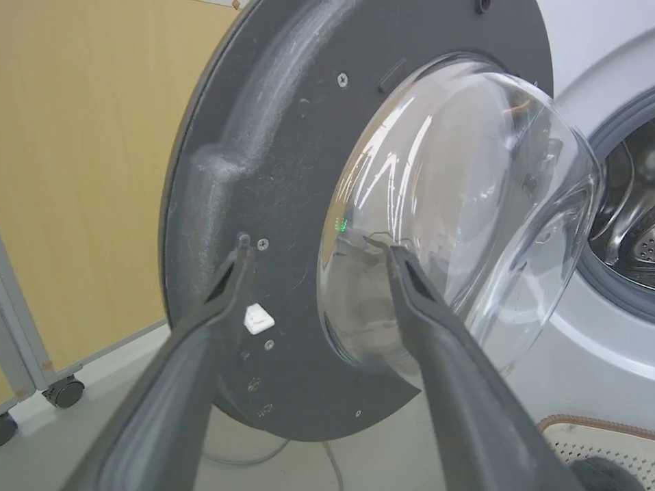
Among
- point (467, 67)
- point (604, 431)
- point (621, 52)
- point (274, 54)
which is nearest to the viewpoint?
point (274, 54)

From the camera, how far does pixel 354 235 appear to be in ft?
0.74

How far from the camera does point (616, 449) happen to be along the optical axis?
49.3cm

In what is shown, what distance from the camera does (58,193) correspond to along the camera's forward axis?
0.56 meters

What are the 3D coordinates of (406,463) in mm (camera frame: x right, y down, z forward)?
(140, 390, 594)

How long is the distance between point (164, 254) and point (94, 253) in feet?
1.89

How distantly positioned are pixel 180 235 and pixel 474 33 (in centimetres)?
25.8

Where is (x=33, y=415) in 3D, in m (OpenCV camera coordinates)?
(-0.593, 0.343, 0.650)

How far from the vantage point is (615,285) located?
465 millimetres

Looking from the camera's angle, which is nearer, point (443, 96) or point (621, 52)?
point (443, 96)

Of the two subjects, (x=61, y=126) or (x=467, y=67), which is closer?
(x=467, y=67)

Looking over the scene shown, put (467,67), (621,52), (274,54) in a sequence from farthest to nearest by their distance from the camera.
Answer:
1. (621,52)
2. (467,67)
3. (274,54)

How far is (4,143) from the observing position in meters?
0.48

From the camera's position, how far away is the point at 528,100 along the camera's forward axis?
0.802 feet

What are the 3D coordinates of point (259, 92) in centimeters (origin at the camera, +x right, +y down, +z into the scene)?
(-3.6, -8.2, 17.6)

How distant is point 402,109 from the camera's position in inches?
8.64

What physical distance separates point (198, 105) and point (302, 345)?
17.5 cm

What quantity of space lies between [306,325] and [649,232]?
2.840 feet

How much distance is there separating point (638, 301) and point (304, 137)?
0.54m

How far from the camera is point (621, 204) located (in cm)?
71.8

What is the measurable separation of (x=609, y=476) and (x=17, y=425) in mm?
1024

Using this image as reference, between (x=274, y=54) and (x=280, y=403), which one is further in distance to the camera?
(x=280, y=403)

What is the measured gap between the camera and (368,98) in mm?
210
